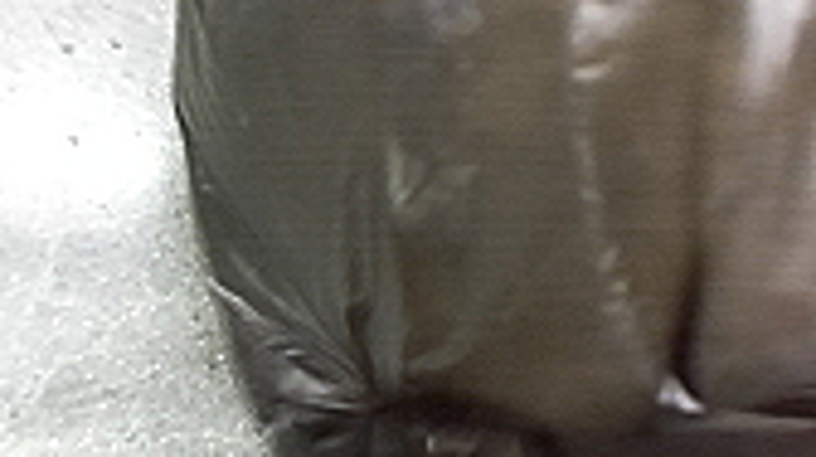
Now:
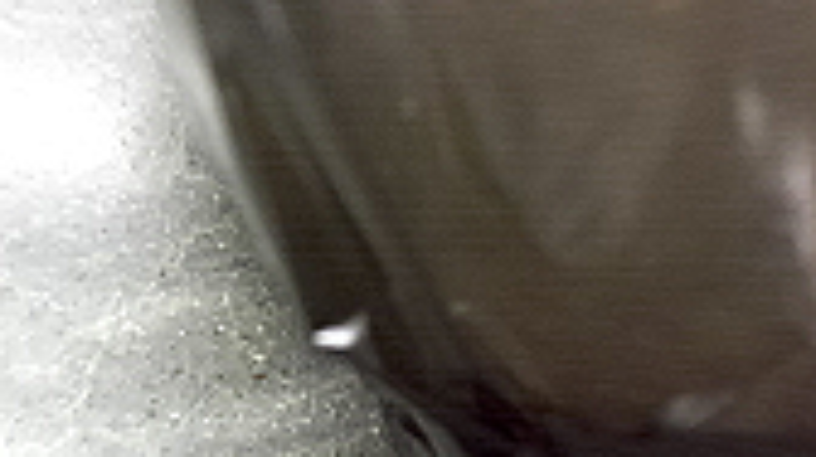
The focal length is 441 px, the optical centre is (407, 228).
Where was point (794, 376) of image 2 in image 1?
out of view
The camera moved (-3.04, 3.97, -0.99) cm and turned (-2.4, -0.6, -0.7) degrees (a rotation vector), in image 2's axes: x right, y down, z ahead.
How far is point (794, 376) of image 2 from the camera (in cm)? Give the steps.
In image 1: out of view, so can't triangulate
Estimated depth ≈ 12.3 cm
